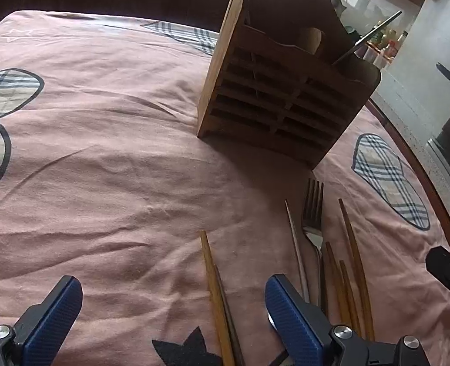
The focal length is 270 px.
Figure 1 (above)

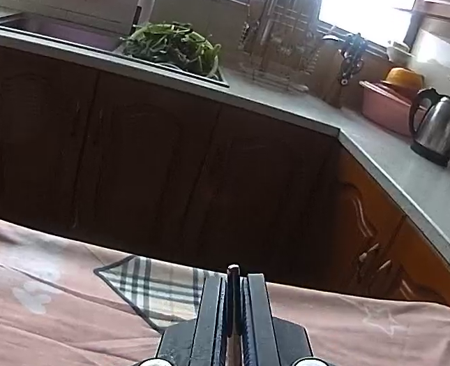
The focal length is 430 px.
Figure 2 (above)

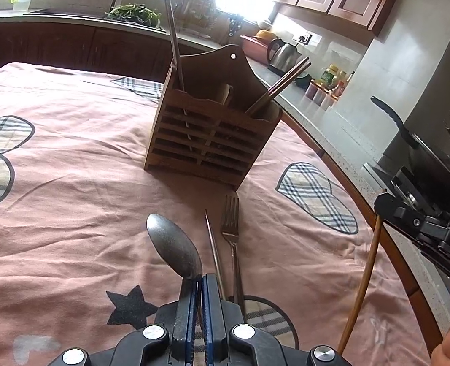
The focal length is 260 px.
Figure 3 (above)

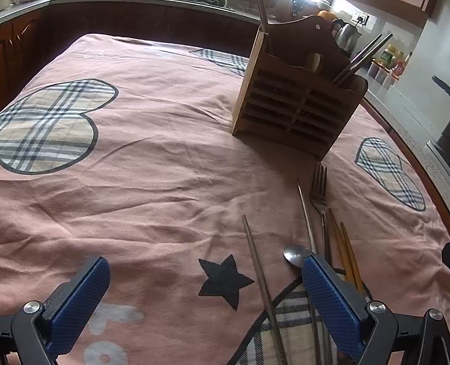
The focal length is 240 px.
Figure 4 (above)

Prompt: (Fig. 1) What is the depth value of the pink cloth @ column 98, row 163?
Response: 18.2 cm

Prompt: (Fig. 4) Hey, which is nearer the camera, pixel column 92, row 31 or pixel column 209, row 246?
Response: Pixel column 209, row 246

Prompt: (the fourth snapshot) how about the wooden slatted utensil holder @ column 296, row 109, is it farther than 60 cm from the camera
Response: Nope

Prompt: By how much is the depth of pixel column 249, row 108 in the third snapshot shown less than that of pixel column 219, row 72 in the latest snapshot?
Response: 8.9 cm

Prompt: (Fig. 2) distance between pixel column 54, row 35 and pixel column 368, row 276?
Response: 122.1 cm

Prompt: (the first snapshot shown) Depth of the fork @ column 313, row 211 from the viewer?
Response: 24.6 cm

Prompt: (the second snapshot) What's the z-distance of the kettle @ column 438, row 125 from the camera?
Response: 129.3 cm

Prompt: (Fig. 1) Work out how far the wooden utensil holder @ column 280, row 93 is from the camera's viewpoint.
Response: 22.6 cm

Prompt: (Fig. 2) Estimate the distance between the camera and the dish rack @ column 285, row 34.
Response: 147.3 cm

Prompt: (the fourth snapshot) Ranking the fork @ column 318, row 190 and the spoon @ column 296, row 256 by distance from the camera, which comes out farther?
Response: The fork

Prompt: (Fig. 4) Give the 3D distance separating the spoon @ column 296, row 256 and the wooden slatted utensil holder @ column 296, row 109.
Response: 17.7 cm

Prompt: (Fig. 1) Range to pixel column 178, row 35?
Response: 43.1 cm

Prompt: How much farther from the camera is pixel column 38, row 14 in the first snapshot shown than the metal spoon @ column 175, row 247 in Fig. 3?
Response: 23.0 cm

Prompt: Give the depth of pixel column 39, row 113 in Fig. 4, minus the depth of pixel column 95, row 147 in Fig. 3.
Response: -8.2 cm

